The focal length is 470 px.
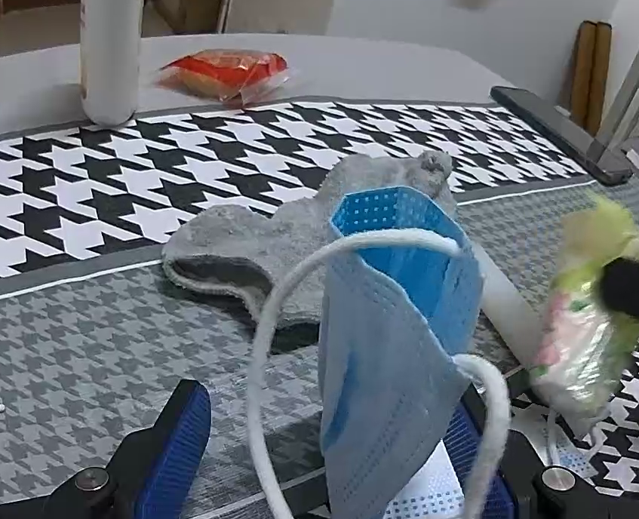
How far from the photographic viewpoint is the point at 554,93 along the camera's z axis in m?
2.009

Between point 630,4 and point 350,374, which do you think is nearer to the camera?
point 350,374

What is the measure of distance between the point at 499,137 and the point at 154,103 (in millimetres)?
284

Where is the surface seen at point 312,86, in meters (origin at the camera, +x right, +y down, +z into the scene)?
(-0.006, -0.139, 0.355)

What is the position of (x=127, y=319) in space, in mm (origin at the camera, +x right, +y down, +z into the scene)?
(-72, 22, 163)

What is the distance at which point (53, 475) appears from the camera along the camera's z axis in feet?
0.373

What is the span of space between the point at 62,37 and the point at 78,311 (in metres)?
2.947

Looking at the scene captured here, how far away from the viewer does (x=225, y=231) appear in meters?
0.195

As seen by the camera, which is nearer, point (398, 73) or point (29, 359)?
point (29, 359)

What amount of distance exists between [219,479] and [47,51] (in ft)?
1.252

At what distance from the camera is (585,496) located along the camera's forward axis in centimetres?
6.6

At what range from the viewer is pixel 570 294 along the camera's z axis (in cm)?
14.8

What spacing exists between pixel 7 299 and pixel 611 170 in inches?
18.20

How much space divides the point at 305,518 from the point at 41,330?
114mm

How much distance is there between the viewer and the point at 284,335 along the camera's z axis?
174mm

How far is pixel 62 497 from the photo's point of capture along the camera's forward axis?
0.066 meters

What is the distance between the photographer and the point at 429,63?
492 millimetres

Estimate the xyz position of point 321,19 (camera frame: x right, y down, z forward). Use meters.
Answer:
(0.006, -0.733, 1.290)

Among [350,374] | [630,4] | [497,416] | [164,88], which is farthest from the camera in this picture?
[630,4]

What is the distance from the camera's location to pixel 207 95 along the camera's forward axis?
1.007 ft

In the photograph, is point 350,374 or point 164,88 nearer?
point 350,374

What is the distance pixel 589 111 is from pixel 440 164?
2305 mm

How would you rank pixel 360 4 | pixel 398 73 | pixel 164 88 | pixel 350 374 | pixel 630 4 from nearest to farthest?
pixel 350 374, pixel 164 88, pixel 398 73, pixel 360 4, pixel 630 4
